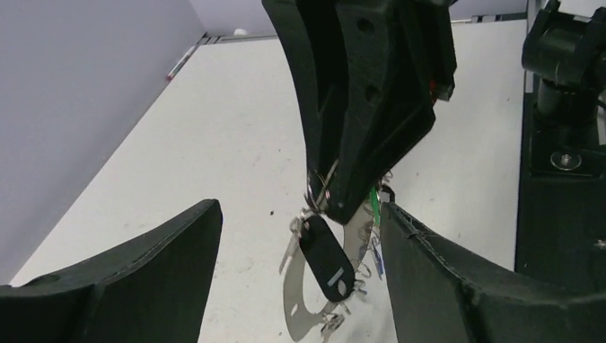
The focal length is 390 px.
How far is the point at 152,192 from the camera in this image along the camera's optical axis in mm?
651

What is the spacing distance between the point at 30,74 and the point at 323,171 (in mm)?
673

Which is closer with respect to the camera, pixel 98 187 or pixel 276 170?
pixel 276 170

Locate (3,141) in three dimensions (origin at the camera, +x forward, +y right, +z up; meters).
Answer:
(0.634, -0.486, 0.049)

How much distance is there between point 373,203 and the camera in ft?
0.733

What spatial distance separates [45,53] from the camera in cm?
67.4

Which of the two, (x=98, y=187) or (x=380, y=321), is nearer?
(x=380, y=321)

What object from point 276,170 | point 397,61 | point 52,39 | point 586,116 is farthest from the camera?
point 52,39

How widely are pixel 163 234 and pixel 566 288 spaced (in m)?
0.395

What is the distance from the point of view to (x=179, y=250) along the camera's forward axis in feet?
0.347

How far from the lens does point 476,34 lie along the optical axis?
0.643 metres

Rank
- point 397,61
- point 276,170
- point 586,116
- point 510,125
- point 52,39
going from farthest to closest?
1. point 52,39
2. point 276,170
3. point 510,125
4. point 586,116
5. point 397,61

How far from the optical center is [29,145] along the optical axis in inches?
26.43

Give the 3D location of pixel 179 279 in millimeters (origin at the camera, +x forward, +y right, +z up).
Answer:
(106, -33, -29)

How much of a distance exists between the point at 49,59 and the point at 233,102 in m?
0.326

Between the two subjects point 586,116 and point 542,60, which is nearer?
point 542,60

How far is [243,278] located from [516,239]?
31.7 centimetres

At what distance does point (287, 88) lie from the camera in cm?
71.7

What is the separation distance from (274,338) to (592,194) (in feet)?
1.240

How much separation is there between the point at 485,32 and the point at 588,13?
29.4cm

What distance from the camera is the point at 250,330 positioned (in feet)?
1.447

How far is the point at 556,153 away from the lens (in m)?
0.446

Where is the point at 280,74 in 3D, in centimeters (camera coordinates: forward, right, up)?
(75.0, -4.3, 18.7)
